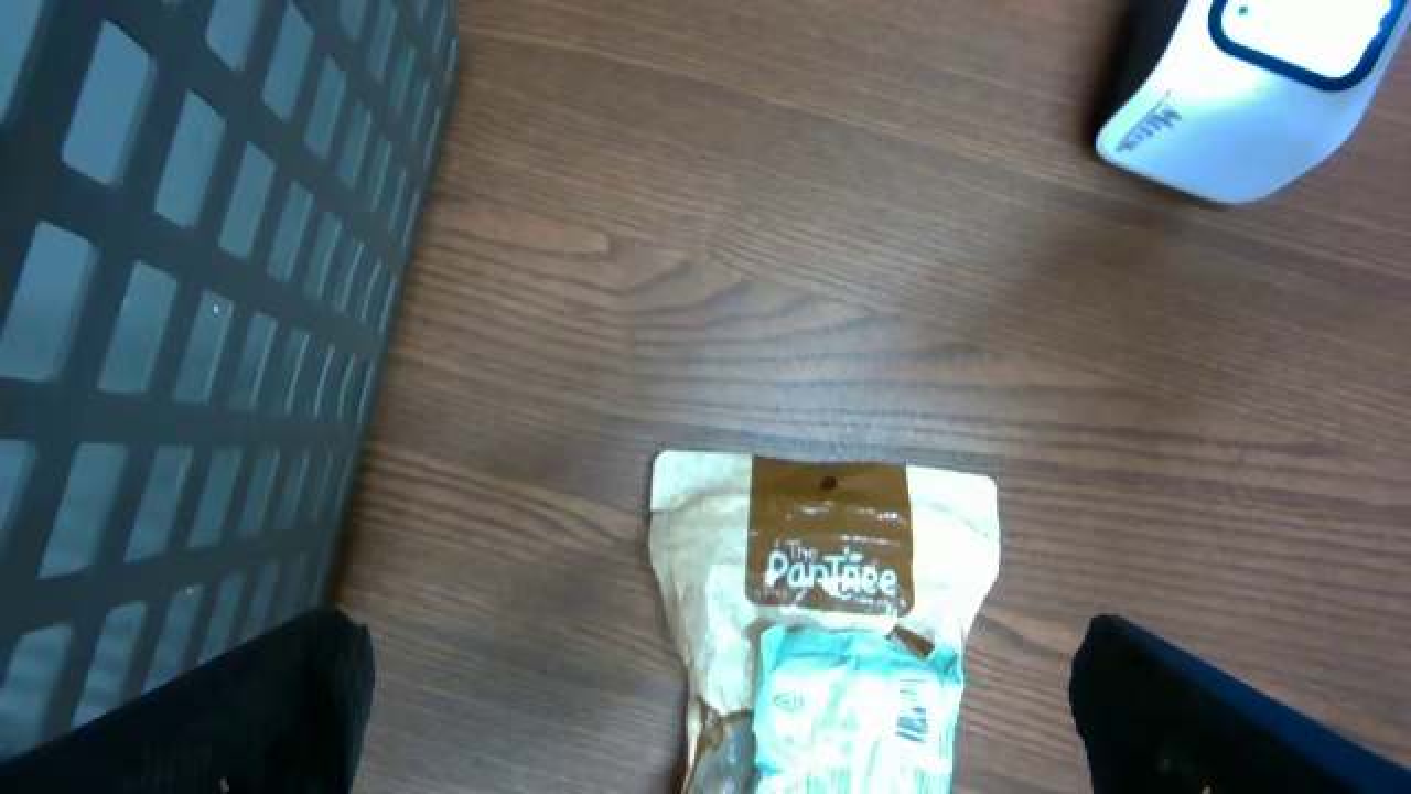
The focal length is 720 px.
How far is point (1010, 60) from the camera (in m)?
0.365
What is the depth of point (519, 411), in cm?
33.3
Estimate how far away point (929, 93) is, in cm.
36.1
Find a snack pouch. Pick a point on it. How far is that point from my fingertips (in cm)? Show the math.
Where the fingertips would meet: at (700, 652), depth ≈ 9.5 cm
Snack pouch: at (825, 561), depth ≈ 29.6 cm
Ahead = object depth - fingertip depth = 29.6 - 9.5 = 20.1 cm
Right of the fingertips ≈ 5.0 cm
Down from the fingertips ≈ 3.3 cm
Straight-line distance = √(ahead² + right² + down²) = √(20.1² + 5.0² + 3.3²) = 21.0 cm
